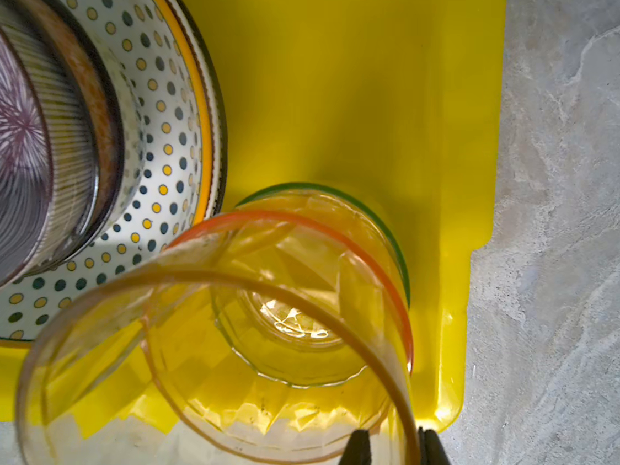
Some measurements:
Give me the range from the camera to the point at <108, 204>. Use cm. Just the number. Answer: 17.4
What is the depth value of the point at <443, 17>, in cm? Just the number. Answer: 12.2
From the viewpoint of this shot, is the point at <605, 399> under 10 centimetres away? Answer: nope
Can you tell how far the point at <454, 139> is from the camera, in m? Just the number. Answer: 0.126
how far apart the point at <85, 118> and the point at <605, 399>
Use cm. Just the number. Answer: 31.9
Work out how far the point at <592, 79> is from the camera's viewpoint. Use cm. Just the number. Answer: 18.7
